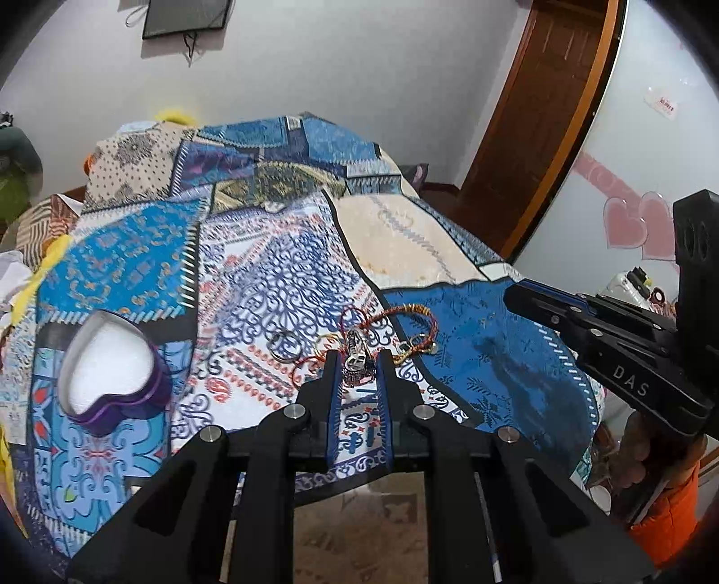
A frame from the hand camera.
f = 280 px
### For the spot at pixel (155, 205) and the spot at pixel (195, 360), whose distance to the camera is larger? Answer in a sentence.
Of the spot at pixel (155, 205) and the spot at pixel (195, 360), the one with the larger depth is the spot at pixel (155, 205).

### Which sits further from the lens, the spot at pixel (561, 198) or the spot at pixel (447, 72)? Answer in a sentence.
Between the spot at pixel (447, 72) and the spot at pixel (561, 198), the one lying at greater depth is the spot at pixel (447, 72).

### What's the camera depth reading for the spot at pixel (534, 271)? Answer in a sentence.
Seen from the camera, the spot at pixel (534, 271) lies at a depth of 110.3 cm.

### Camera-to-spot at pixel (161, 339) range? Answer in a sentence.
Measured from the camera, the spot at pixel (161, 339) is 19.0 cm away.

### If I'm looking through this camera, how far away is the spot at pixel (306, 219)? Answer in a sentence.
The distance from the camera to the spot at pixel (306, 219) is 27.4 cm.

### Estimate the true distance between the spot at pixel (534, 271) and the spot at pixel (306, 219). Reply in plain English.
Straight-line distance, the spot at pixel (534, 271) to the spot at pixel (306, 219): 120.0 cm.

